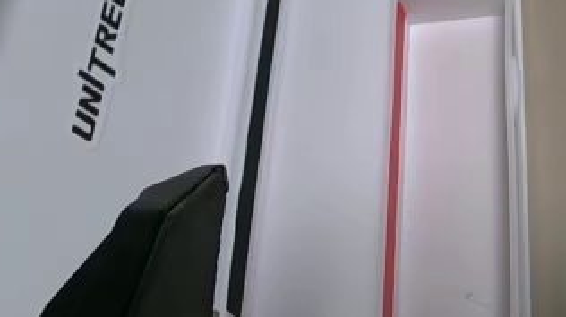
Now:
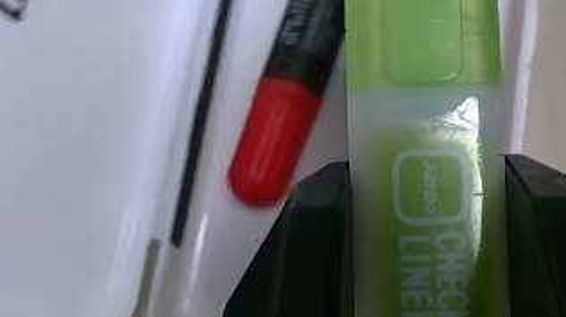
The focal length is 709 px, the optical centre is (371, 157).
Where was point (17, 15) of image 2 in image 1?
[89, 136]
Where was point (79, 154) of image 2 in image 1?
hidden
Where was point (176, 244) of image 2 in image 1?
[235, 315]
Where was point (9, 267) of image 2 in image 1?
out of view
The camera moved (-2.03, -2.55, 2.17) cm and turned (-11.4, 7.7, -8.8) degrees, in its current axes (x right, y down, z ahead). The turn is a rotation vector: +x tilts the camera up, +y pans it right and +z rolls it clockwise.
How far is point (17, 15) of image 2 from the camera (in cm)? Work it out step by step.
Match in image 1: (89, 136)
Lens distortion: small
Corrected for the turn = (89, 136) rotated by (11.4, -7.7, 8.8) degrees = (-21, -70)
Parallax in y = -70 - 15 = -85 px
Pixels from centre = -70 - 157 = -227 px
Depth = (focal length * move down - pixels from centre * move ahead) / parallax = (709 * (-2.55) - (-227) * 2.17) / (-85) = (-1807.95 - (-492.59)) / (-85) = -1315.36 / (-85) = 15.5 cm
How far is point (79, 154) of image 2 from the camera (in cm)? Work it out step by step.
Match in image 1: hidden, so can't triangulate
Estimated depth ~ 16.8 cm
